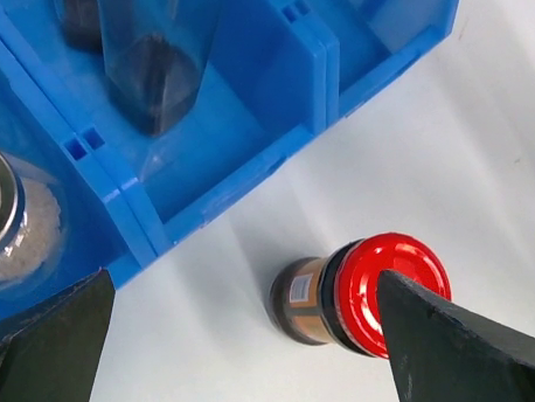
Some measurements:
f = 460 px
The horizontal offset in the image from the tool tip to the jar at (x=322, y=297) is 1.7 inches right.
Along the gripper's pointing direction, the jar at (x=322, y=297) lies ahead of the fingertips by 1.9 inches.
